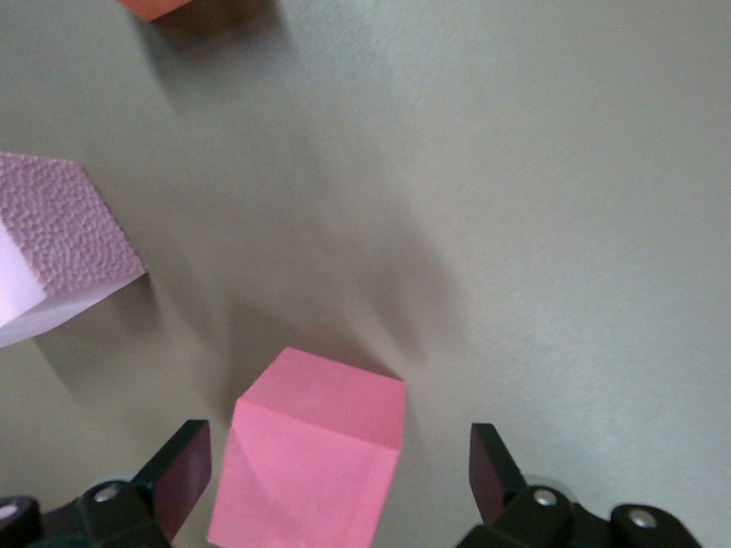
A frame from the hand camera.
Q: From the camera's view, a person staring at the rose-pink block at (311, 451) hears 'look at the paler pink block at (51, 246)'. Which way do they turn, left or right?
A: left
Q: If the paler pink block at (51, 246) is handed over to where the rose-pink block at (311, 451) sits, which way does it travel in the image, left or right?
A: right
